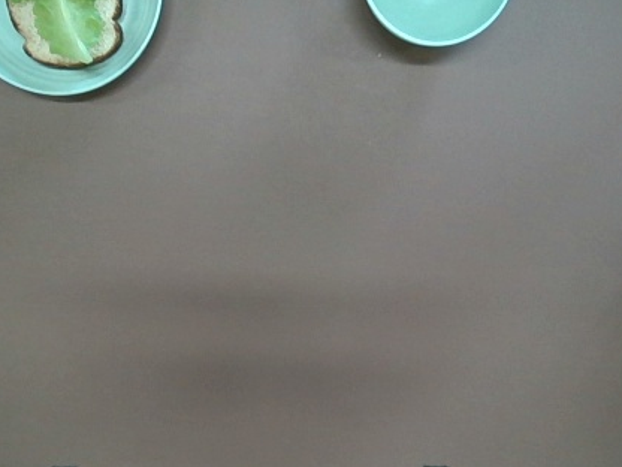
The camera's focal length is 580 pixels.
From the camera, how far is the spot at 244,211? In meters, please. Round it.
0.58 m from the camera.
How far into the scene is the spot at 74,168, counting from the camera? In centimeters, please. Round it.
Close to 56 cm.
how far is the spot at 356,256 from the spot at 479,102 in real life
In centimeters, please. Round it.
The distance is about 19 cm.
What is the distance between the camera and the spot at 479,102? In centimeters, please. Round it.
The camera is 57 cm from the spot at 479,102.
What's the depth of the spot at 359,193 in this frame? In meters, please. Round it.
That's 0.58 m.
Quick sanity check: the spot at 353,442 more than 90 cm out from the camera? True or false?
False
